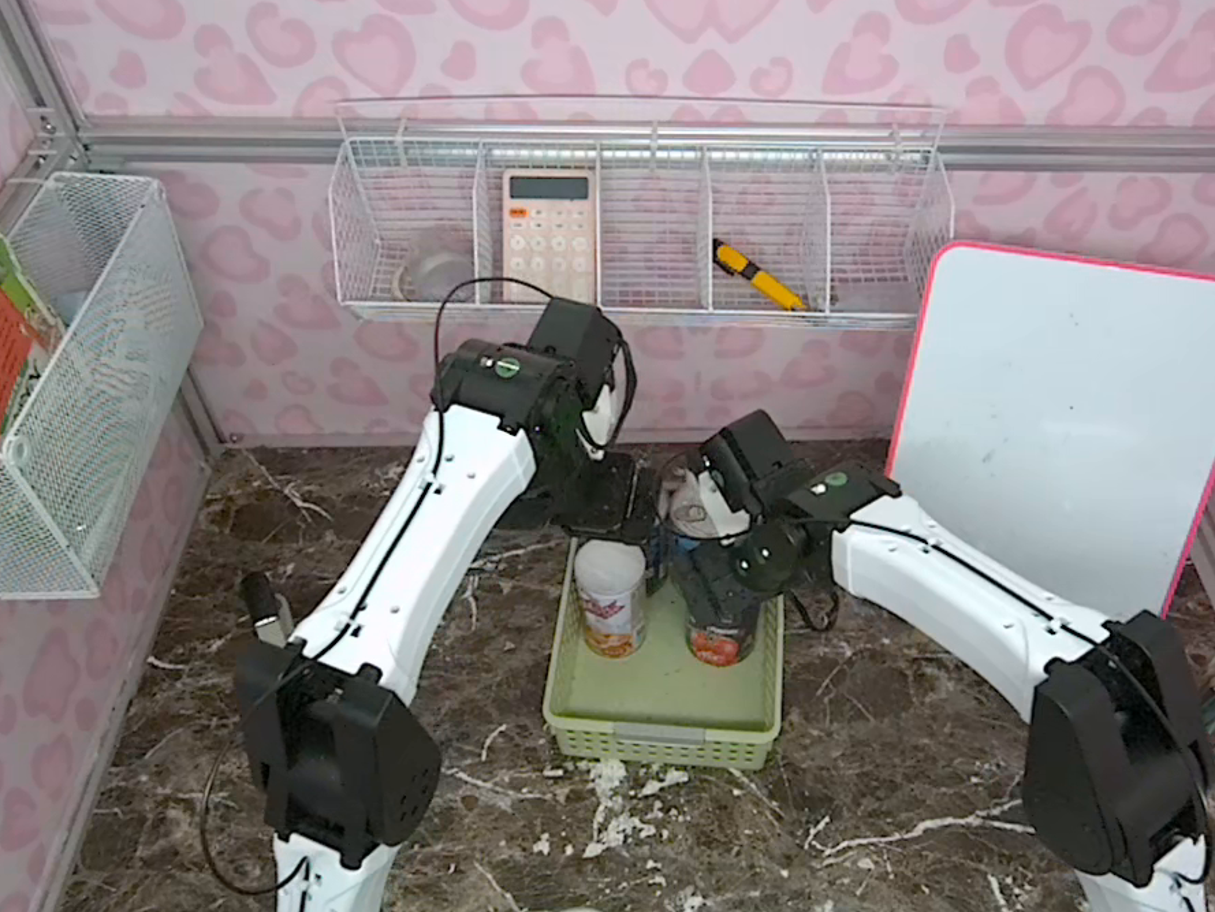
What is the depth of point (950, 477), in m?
0.949
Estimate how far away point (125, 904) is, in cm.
88.3
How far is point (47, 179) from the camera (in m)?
0.895
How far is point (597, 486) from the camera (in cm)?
79.5
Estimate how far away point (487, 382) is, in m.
0.635
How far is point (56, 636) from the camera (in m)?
0.980
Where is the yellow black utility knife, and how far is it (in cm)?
(730, 261), 100.3 cm
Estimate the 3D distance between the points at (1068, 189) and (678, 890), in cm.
77.9
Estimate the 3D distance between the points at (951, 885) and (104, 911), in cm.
73.2
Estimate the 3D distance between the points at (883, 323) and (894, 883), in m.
0.510
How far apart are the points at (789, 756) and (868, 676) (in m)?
0.126
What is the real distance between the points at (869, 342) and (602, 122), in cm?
40.5
